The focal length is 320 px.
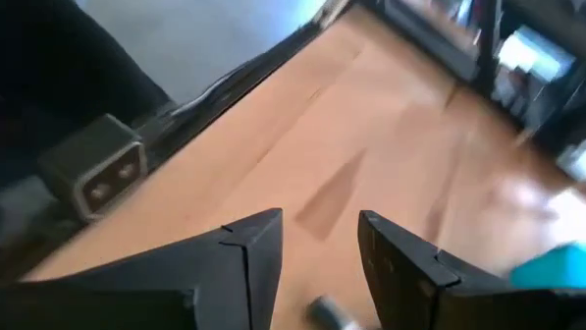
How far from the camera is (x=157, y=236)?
20.7cm

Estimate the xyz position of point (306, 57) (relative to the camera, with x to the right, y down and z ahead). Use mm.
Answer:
(16, -122, 363)

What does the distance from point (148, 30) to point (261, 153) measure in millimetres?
157

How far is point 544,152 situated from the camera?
0.468 m

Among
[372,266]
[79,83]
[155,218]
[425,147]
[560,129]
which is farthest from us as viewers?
[560,129]

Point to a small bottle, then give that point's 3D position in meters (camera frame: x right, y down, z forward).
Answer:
(325, 311), at (0.021, 0.097, 0.209)

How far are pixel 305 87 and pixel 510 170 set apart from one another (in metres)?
0.296

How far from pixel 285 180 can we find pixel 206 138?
0.238ft

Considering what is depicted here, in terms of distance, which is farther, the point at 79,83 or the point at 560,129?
the point at 560,129

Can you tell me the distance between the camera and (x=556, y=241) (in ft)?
1.239

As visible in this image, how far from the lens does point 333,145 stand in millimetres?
311

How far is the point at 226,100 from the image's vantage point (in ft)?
0.937

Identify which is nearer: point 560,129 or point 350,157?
point 350,157

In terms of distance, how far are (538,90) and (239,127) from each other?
19.57 inches

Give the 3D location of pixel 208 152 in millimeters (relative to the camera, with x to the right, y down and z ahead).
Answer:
(-67, -10, 253)

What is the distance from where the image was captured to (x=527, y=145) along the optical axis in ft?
1.506

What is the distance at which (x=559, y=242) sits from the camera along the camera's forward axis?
1.244 feet

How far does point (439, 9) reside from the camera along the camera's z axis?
1.722 feet
